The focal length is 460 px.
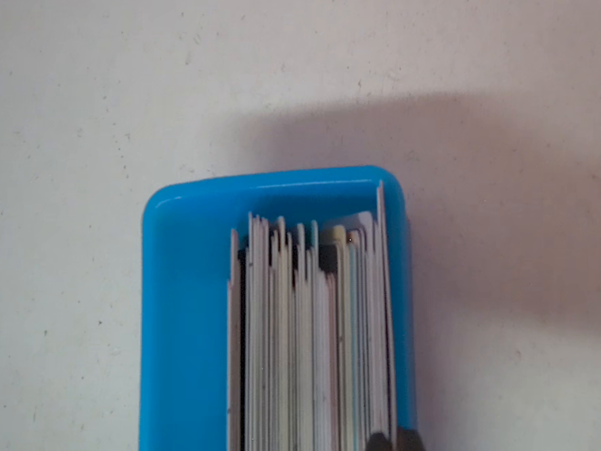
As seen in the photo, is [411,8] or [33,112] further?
[33,112]

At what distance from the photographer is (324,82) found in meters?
0.186

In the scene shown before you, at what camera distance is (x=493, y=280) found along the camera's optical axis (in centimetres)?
15.0

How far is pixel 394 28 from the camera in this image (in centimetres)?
17.1

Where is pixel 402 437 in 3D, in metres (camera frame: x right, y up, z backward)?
(0.021, -0.039, -0.091)

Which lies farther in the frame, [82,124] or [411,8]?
[82,124]

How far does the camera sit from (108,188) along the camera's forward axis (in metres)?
0.242

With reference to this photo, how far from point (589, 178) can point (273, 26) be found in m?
0.141

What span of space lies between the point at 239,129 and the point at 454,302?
0.114 meters

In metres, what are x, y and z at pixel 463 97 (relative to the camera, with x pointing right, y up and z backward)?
(0.060, 0.044, -0.157)

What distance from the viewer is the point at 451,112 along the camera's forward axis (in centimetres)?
15.9

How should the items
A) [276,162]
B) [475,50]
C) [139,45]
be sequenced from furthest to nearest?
[139,45], [276,162], [475,50]

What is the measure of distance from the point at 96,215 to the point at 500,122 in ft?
0.634

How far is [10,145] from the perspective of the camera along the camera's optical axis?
0.916ft

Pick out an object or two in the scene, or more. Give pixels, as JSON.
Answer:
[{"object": "credit cards", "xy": [306, 370]}, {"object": "blue tray", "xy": [185, 356]}]

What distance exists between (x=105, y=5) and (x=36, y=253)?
123 mm

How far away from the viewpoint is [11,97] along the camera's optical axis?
282 millimetres

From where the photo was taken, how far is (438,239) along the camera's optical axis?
16.0 centimetres
